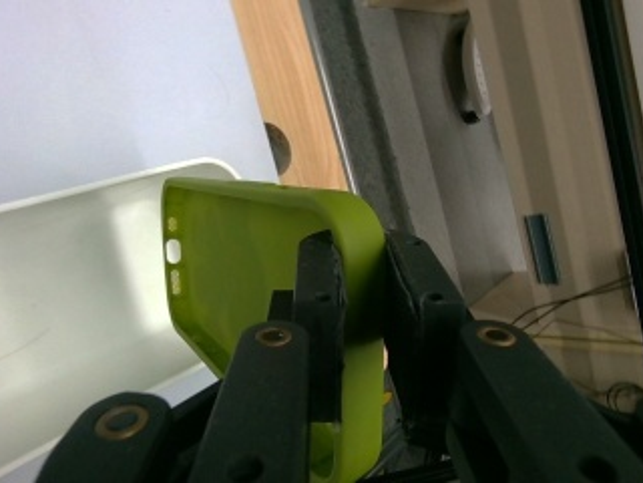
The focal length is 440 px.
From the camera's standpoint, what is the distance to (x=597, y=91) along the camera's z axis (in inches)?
31.23

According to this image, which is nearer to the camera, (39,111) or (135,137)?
(39,111)

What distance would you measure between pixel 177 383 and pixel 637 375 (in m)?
1.345

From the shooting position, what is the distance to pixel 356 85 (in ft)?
4.657

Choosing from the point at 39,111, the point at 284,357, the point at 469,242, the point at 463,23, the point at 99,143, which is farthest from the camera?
the point at 463,23

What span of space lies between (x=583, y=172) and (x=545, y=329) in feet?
1.599

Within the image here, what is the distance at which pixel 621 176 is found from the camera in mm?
798

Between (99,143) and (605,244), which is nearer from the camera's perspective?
(99,143)

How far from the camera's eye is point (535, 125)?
1224 mm

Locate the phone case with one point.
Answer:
[240,272]

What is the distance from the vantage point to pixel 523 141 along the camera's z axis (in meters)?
1.259

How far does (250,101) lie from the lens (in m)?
0.356

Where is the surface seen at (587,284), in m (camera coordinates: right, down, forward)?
(0.749, 0.122, 1.221)

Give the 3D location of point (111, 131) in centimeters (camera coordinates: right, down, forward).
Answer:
(-13.6, -7.1, 28.2)

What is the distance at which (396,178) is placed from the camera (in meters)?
1.502

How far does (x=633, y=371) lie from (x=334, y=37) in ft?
4.288

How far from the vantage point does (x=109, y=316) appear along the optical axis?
10.65 inches

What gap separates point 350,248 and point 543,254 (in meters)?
1.364
